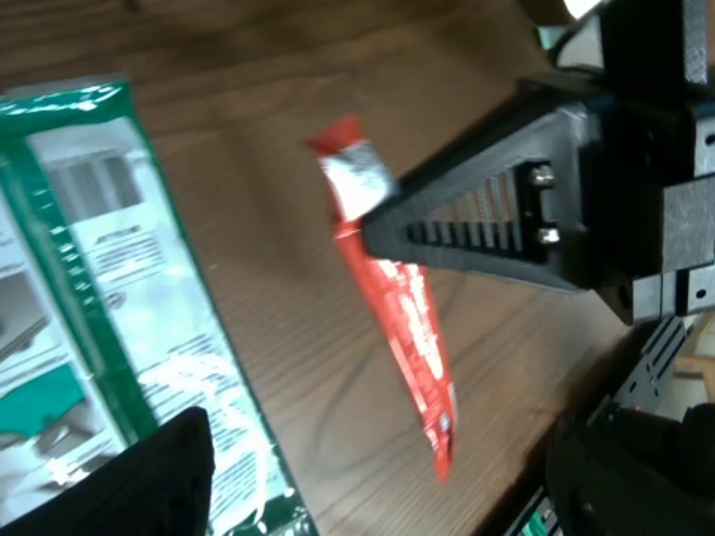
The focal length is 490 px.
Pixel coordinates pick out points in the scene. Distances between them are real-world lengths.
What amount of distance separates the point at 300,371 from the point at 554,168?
229 millimetres

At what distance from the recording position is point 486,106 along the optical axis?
421 mm

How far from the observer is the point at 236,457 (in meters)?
0.294

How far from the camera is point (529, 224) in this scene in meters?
0.164

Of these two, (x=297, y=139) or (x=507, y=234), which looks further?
(x=297, y=139)

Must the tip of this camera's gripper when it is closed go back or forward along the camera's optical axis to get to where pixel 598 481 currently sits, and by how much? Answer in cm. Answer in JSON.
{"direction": "back", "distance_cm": 2.3}

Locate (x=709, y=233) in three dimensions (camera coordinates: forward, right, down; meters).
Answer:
(0.128, 0.098, -0.010)

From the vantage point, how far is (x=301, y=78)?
0.329 m

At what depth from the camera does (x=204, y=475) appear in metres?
0.094

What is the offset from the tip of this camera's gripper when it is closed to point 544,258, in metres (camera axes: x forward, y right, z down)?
(0.067, 0.059, -0.037)

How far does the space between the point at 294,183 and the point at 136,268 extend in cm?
11.3

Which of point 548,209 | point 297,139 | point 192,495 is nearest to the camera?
point 192,495

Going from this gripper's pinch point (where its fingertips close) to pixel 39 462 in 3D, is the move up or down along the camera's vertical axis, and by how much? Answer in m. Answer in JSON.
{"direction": "down", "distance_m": 0.056}

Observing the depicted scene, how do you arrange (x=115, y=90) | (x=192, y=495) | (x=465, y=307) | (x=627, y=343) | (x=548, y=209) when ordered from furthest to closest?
(x=627, y=343)
(x=465, y=307)
(x=115, y=90)
(x=548, y=209)
(x=192, y=495)

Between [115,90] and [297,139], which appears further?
[297,139]

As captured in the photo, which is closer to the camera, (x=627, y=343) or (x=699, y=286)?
(x=699, y=286)

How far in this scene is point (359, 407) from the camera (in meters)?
0.353

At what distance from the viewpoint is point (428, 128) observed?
38.7 centimetres

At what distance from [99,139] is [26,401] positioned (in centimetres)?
13.1

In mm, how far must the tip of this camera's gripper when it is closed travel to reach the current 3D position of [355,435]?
270

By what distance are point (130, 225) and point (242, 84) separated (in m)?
0.114

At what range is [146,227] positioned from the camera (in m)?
0.268

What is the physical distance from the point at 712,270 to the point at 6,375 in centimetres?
27.9

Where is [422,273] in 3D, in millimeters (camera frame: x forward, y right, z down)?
(190, 26, 2)

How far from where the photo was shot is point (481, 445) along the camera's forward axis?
419mm

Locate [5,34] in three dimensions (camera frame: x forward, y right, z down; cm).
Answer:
(24.7, -17.3, -11.5)

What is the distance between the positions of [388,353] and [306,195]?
13.2 cm
